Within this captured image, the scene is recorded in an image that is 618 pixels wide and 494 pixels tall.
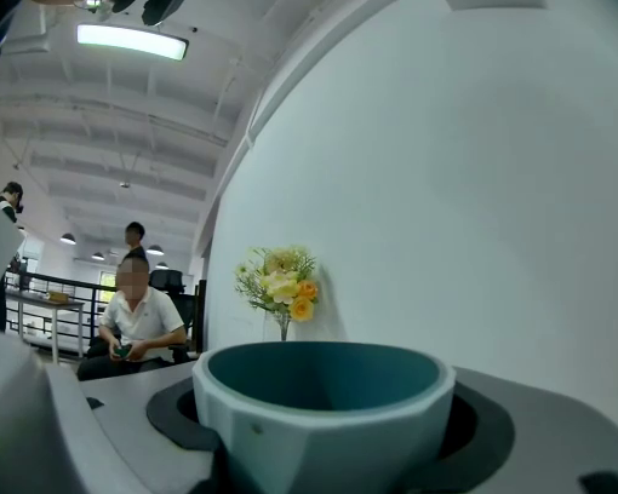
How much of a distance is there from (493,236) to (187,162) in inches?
166.84

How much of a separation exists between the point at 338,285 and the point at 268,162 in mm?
721

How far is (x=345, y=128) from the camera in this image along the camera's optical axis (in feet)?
1.324

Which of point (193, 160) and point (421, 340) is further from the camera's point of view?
point (193, 160)

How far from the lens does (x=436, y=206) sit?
20.8 cm

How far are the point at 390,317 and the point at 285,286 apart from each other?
0.168 m

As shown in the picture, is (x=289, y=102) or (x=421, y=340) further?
(x=289, y=102)

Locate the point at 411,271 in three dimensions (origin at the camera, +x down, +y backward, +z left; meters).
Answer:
(0.031, -0.219, -0.135)

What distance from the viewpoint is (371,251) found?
0.919 ft

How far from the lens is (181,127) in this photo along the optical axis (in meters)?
2.130

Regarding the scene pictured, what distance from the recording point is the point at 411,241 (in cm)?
22.8

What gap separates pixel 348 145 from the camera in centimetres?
38.3

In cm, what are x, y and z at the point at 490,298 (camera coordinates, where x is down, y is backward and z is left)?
(5.0, -13.5, -18.9)

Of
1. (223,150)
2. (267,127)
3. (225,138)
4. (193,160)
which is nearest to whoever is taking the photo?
(267,127)

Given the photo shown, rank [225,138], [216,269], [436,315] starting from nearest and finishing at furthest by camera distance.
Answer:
1. [436,315]
2. [216,269]
3. [225,138]

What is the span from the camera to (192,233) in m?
5.287

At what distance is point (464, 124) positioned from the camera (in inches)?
7.26

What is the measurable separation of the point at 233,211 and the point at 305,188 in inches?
34.76

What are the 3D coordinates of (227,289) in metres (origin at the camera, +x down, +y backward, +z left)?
(0.231, -0.957, 0.455)

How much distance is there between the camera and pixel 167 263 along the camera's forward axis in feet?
16.840

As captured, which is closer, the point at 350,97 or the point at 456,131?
the point at 456,131

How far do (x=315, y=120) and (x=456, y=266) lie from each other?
587 mm

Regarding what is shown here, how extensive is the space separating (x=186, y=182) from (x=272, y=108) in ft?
12.768
